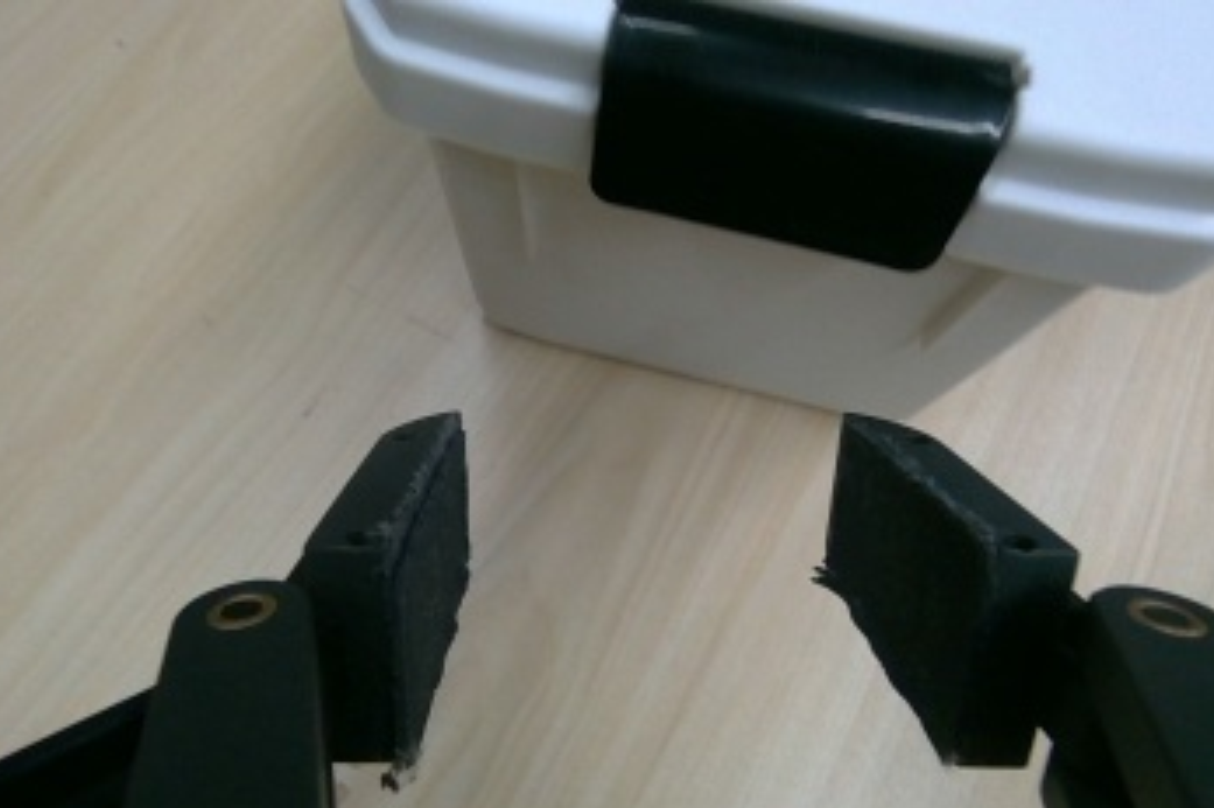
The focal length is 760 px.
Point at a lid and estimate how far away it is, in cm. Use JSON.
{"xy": [1170, 131], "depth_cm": 12.5}
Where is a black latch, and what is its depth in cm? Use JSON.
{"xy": [792, 131], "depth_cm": 12.9}
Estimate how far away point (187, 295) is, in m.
0.27
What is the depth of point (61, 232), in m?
0.28
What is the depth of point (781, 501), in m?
0.25
